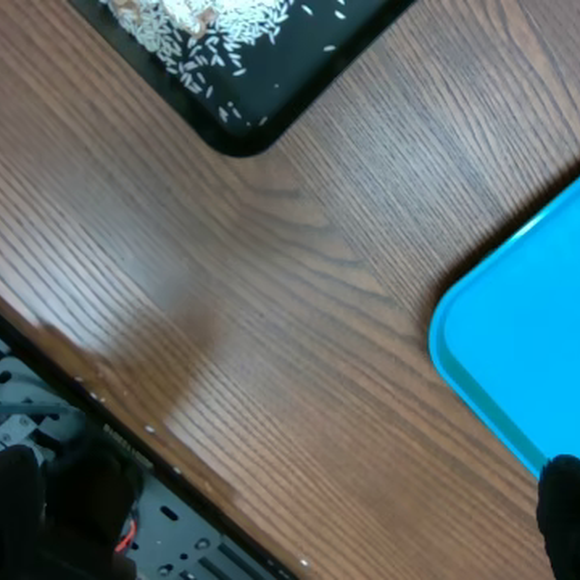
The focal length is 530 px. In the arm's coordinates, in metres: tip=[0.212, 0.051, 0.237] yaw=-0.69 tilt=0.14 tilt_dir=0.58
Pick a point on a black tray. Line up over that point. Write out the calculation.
Black tray: at (289, 66)
Going straight down, the gripper lands at: (276, 221)
Offset right in the picture ≈ 0.007 m
Offset up in the picture ≈ 0.090 m
Picture right, in the arm's axes = (cos(yaw), sin(yaw)) = (cos(-0.69), sin(-0.69)) = (0.771, -0.637)
Picture up, in the arm's axes = (-sin(yaw), cos(yaw)) = (0.637, 0.771)
Move = offset right × picture right + offset up × picture up = 0.007 × (0.771, -0.637) + 0.090 × (0.637, 0.771) = (0.063, 0.065) m
Goal = tip + move = (0.212, 0.051) + (0.063, 0.065) = (0.275, 0.116) m
Distance to move = √(0.063² + 0.065²) = 0.091 m
Lined up already (within 0.02 m)? 0.091 ≥ 0.02, so no
